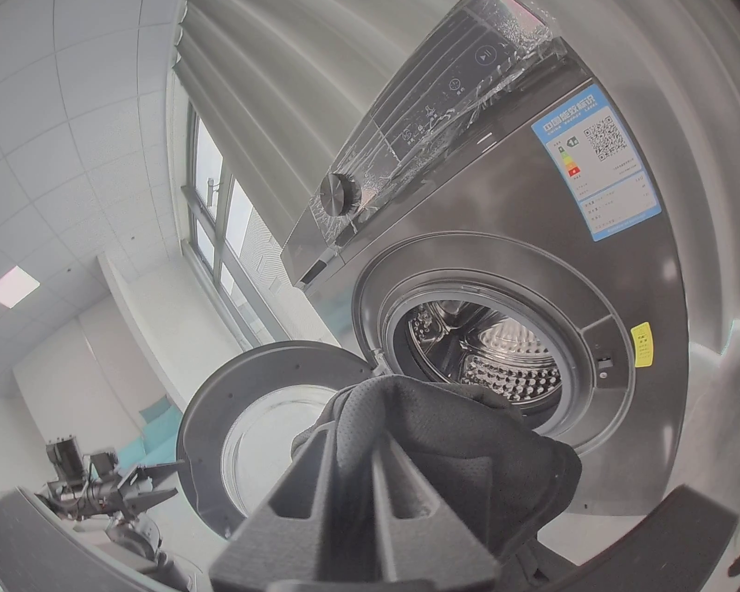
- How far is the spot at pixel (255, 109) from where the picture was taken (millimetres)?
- Around 837mm.
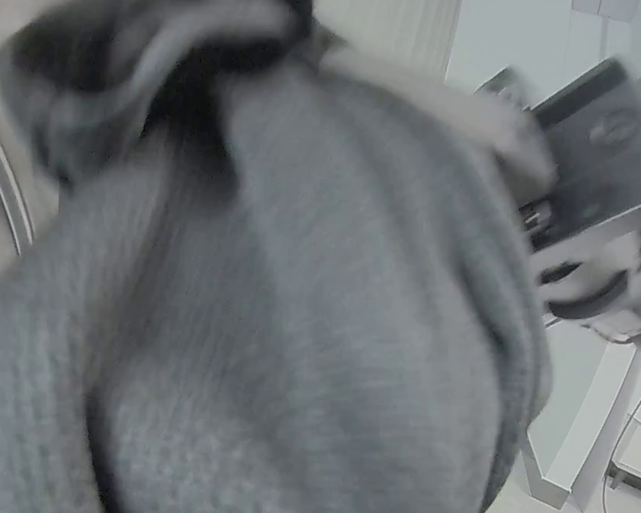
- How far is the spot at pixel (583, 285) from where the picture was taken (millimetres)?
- Around 138mm.
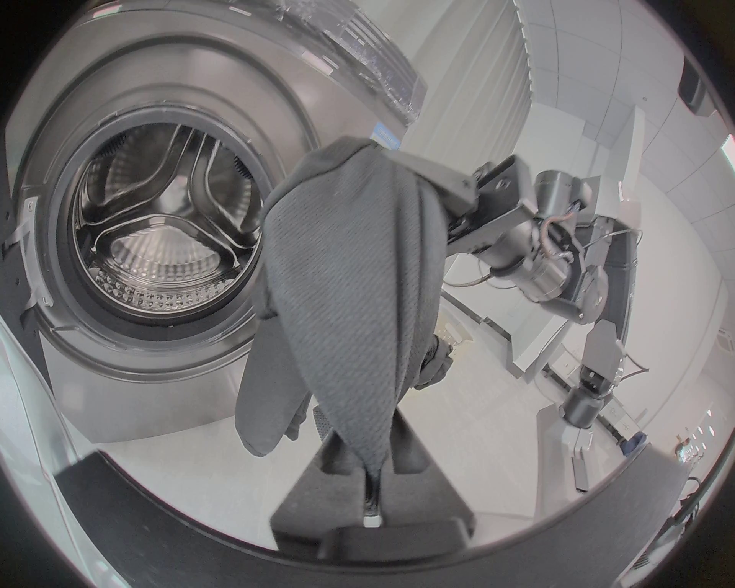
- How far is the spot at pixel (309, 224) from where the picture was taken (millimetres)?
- Around 78mm.
